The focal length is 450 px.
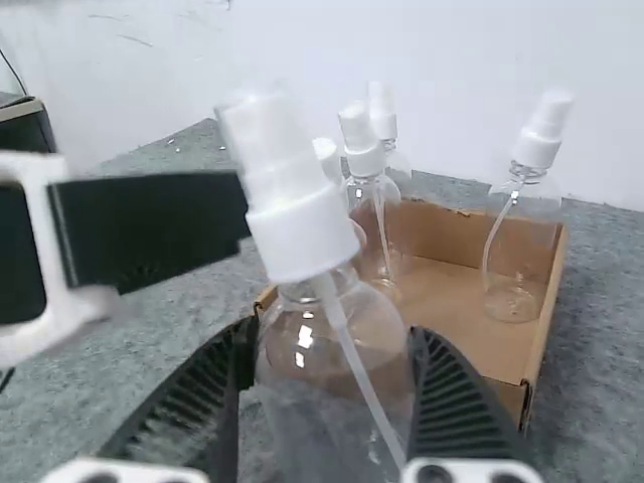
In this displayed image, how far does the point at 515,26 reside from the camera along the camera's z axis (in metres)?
0.393

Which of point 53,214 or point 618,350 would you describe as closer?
point 53,214

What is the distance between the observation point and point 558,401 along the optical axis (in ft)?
0.816

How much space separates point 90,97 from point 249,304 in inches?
30.96

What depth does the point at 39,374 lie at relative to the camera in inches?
11.87

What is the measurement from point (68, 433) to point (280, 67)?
47.1cm

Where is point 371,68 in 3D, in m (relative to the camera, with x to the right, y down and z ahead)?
(0.044, -0.191, 0.501)

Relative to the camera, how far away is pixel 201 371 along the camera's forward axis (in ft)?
0.335

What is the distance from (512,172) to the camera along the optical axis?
26.1 centimetres

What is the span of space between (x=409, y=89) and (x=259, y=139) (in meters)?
0.432

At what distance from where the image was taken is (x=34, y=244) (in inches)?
4.30

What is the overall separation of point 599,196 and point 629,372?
21.1 cm

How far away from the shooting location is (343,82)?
53.3 cm

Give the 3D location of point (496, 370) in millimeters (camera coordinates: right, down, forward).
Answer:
(98, 76, 270)

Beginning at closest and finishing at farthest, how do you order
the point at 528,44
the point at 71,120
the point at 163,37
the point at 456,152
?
the point at 528,44
the point at 456,152
the point at 163,37
the point at 71,120

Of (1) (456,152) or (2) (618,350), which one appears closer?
(2) (618,350)

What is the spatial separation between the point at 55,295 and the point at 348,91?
0.471 m

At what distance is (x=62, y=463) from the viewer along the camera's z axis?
244mm

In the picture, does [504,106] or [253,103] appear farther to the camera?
[504,106]

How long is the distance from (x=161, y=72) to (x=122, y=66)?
0.111 meters

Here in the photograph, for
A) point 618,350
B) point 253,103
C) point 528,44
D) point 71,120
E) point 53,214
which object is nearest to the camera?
point 253,103

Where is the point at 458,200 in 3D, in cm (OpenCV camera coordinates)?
(12.6, -4.2, 45.3)

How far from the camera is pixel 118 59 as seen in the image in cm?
78.9
